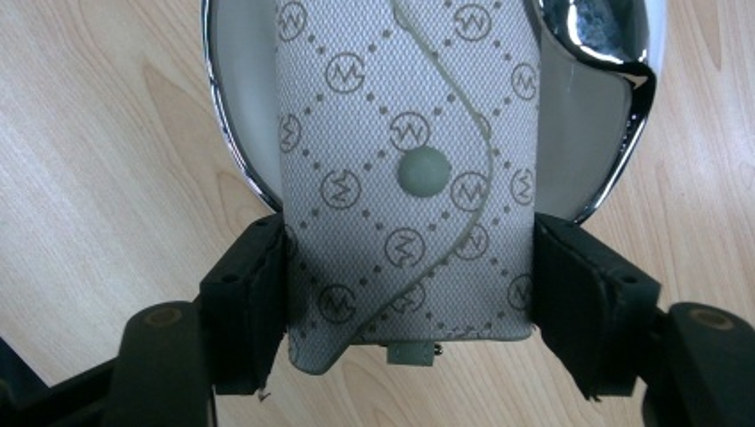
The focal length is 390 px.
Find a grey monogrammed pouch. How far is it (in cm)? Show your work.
Location: (405, 178)
Edges: (284, 186), (533, 186)
Size in pixels = 533 - 284 = 249 px
Real size: about 5.4 cm
Depth = focal length * real size / size in pixels = 390 * 5.4 / 249 = 8.5 cm
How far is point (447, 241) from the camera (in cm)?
8.4
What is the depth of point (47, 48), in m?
0.166
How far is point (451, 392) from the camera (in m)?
0.240
